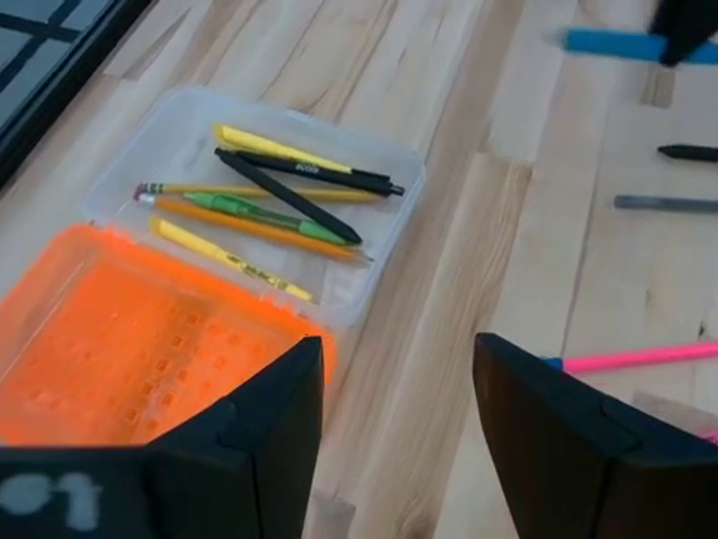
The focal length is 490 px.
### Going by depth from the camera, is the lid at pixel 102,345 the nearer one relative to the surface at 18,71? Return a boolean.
true

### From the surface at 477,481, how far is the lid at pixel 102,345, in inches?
9.9

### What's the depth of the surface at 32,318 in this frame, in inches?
12.8

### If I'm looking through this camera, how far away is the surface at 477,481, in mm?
266

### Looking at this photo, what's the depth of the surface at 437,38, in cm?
42.9

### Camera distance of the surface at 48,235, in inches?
14.5

